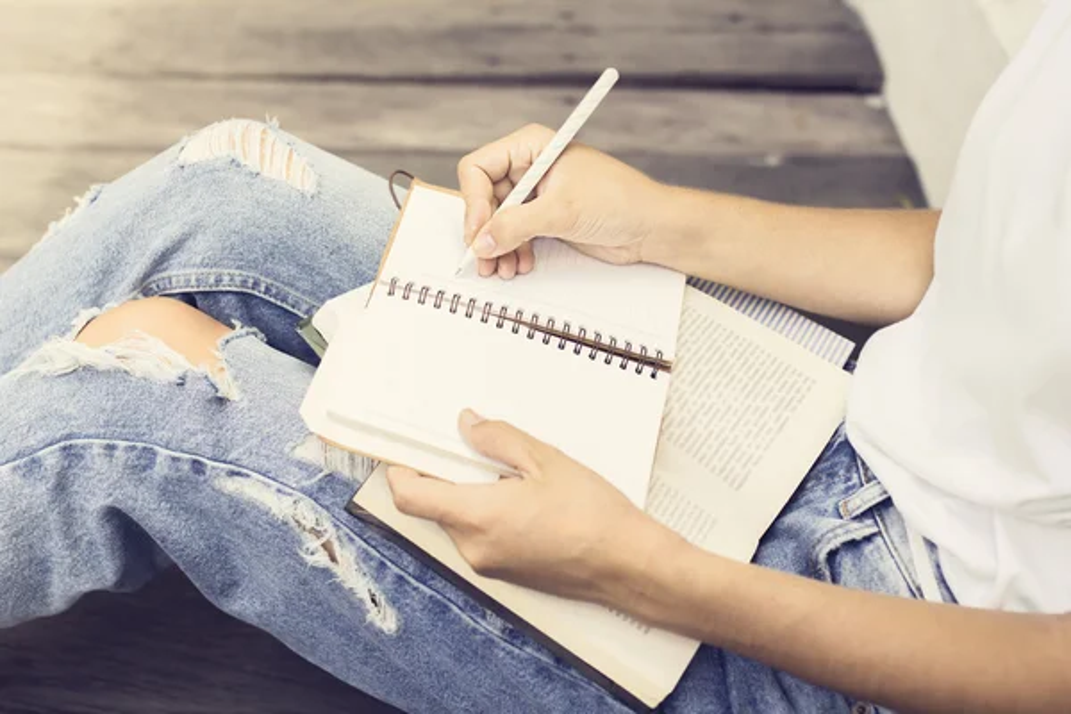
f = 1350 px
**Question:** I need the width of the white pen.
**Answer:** About 7 millimeters

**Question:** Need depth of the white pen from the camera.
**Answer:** About 697 millimeters

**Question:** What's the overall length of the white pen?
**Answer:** About 135 millimeters

